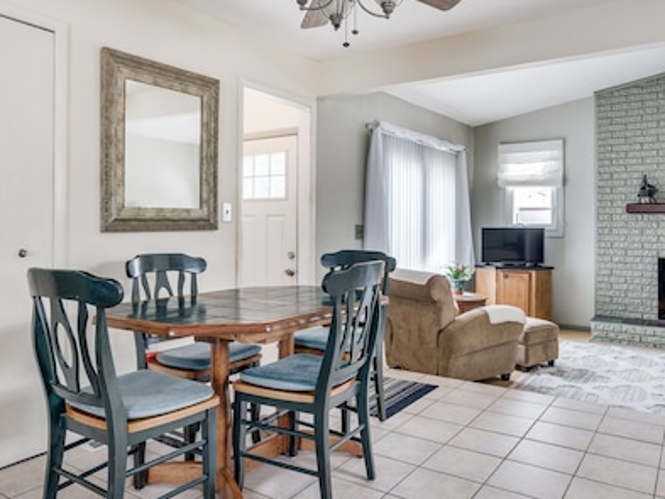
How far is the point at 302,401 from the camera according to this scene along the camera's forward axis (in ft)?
6.86

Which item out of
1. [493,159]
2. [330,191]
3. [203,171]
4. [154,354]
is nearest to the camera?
[154,354]

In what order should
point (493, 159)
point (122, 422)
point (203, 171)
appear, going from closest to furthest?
point (122, 422) → point (203, 171) → point (493, 159)

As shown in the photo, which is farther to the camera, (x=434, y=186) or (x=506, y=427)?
(x=434, y=186)

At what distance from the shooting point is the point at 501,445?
2779 mm

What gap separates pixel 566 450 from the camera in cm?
274

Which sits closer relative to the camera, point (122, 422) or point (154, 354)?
point (122, 422)

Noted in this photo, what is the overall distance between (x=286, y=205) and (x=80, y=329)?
9.49 ft

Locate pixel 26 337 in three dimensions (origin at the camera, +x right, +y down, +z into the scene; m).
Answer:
(-1.43, 0.41, 2.57)

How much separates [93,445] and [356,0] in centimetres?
243

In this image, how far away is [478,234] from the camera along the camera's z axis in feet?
25.1

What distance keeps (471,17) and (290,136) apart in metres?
1.72

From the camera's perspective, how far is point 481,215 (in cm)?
767

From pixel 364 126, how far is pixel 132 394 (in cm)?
376

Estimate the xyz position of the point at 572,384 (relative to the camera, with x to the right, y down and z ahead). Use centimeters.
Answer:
(194, 108, 447)

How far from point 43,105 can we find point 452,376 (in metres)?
3.20

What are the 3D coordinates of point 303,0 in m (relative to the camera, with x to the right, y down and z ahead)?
(-0.11, -0.99, 2.12)

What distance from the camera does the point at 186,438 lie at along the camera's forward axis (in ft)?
8.14

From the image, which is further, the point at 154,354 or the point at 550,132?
the point at 550,132

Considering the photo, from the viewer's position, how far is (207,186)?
11.3 ft

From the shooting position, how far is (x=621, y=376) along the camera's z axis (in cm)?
477

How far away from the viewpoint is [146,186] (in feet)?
10.1

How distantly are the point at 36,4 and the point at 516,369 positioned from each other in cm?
446
